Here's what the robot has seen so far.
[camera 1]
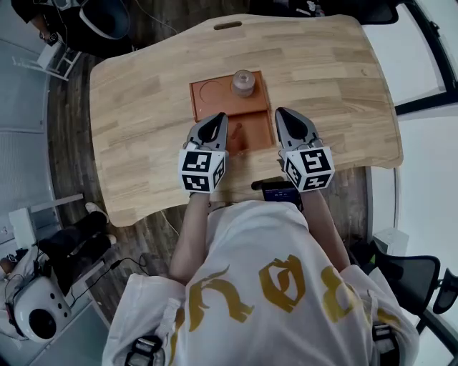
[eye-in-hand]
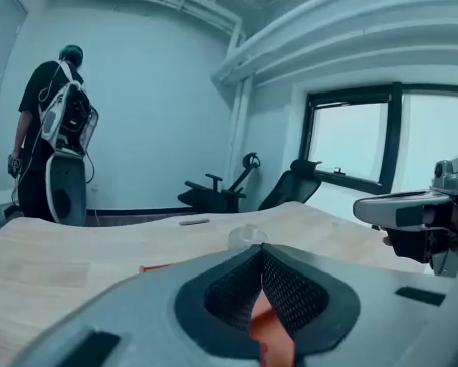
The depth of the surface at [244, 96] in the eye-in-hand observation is 164.5 centimeters.
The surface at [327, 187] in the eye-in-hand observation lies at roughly 128.8 centimeters from the camera.
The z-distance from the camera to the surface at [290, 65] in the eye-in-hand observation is 122.5 centimeters.
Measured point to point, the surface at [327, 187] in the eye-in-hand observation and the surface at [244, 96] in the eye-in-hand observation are 139.5 centimeters apart.
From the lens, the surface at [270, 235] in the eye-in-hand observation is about 50.5 centimeters away.
